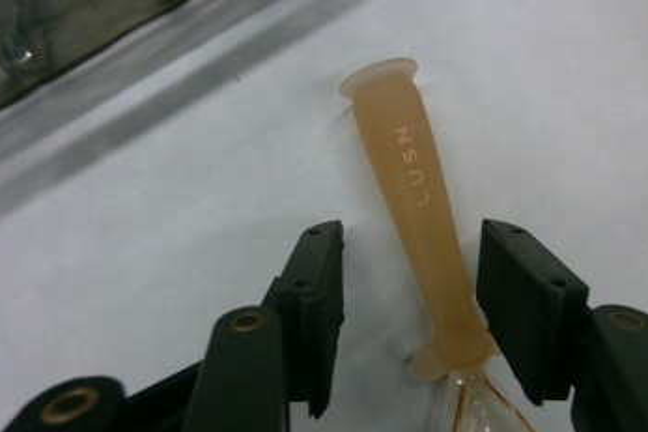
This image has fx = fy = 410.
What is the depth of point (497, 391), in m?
0.11
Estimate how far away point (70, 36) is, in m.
0.10
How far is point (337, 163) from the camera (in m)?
0.11
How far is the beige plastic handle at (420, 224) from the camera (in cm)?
10.3
